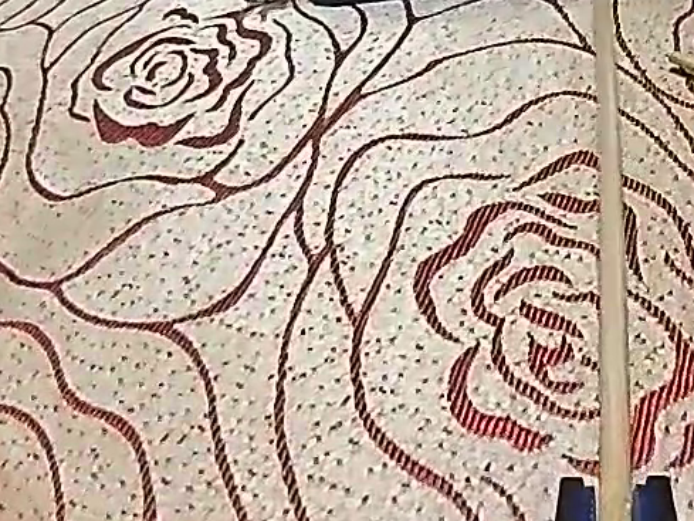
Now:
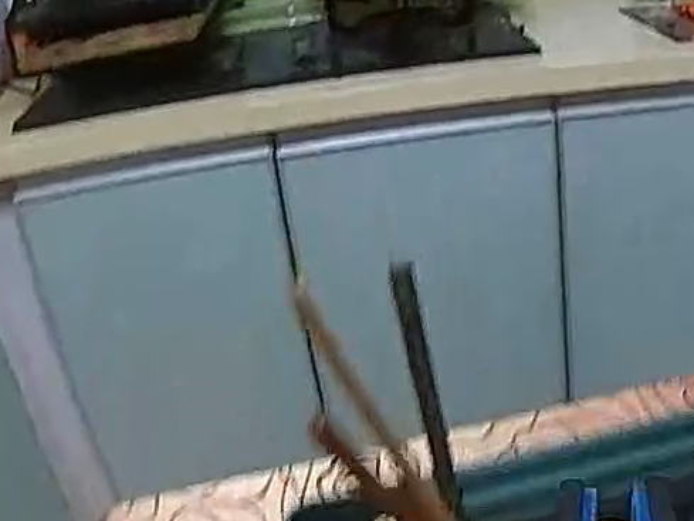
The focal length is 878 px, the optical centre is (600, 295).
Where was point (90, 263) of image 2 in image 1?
out of view
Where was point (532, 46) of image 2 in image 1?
out of view
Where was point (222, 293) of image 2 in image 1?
out of view
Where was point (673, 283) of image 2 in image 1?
out of view
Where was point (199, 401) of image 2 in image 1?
out of view
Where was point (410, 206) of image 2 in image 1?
out of view
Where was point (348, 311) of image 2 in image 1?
out of view
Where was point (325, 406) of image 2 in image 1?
out of view
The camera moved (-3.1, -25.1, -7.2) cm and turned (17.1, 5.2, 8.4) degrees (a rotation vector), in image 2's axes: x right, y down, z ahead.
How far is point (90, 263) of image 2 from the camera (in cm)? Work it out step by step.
Match in image 1: out of view, so can't triangulate
Depth ≈ 101.3 cm
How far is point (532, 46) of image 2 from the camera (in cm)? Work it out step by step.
Match in image 1: out of view, so can't triangulate
Depth ≈ 117.5 cm
